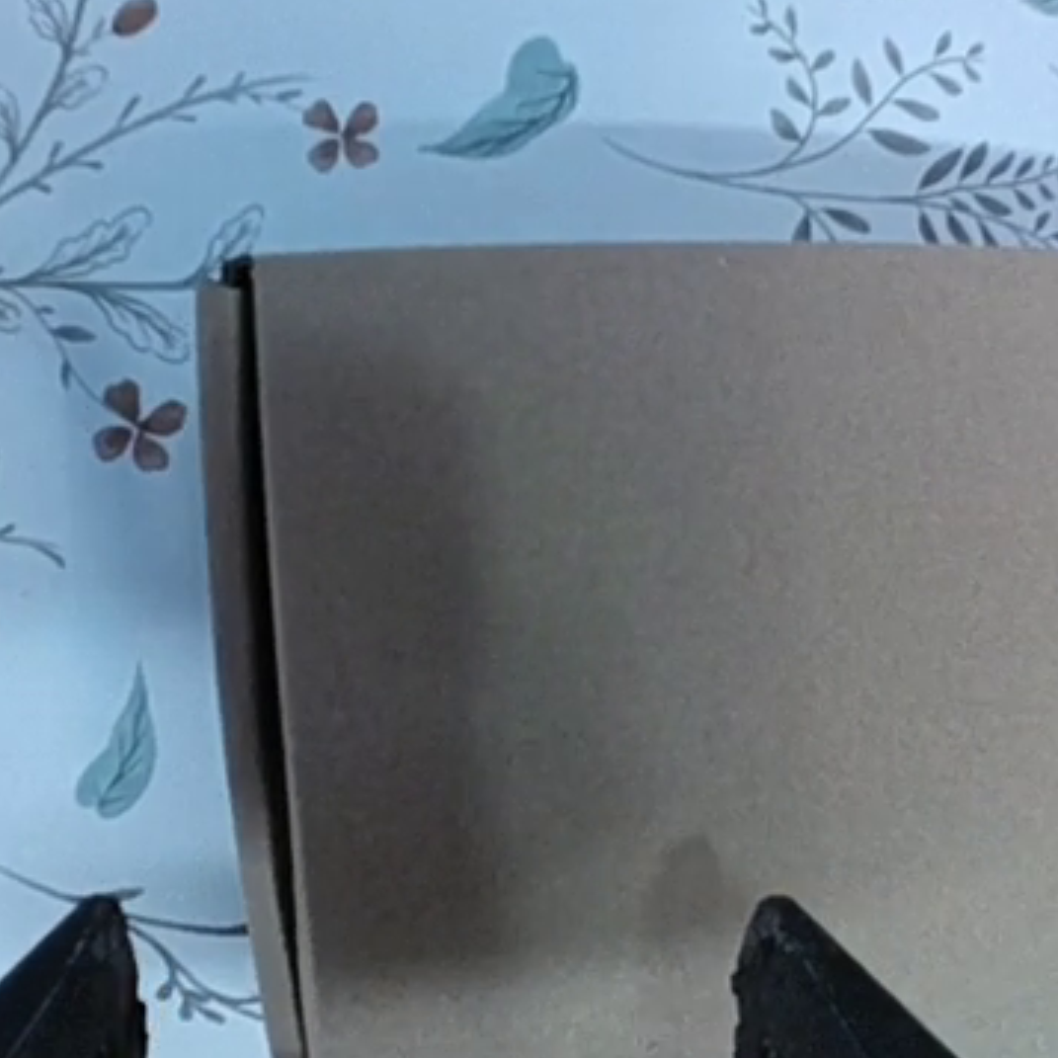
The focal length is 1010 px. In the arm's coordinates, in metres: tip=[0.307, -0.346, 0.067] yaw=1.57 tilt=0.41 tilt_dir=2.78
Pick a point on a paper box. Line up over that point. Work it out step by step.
Paper box: at (671, 585)
Where the gripper would land: (438, 960)
Error right in the image: about 0.025 m
Error up in the image: about 0.037 m
Image right, in the arm's axes = (cos(yaw), sin(yaw)) = (cos(1.57), sin(1.57)) = (0.001, 1.000)
Image up, in the arm's axes = (-sin(yaw), cos(yaw)) = (-1.000, 0.001)
Move = error right * image right + error up * image up = 0.025 * (0.001, 1.000) + 0.037 * (-1.000, 0.001) = (-0.037, 0.025) m
Goal = tip + move = (0.307, -0.346) + (-0.037, 0.025) = (0.270, -0.321) m
Length of the move = sqrt((-0.037)^2 + 0.025^2) = 0.045 m
Lined up already (within 0.02 m)? 0.045 >= 0.02, so no
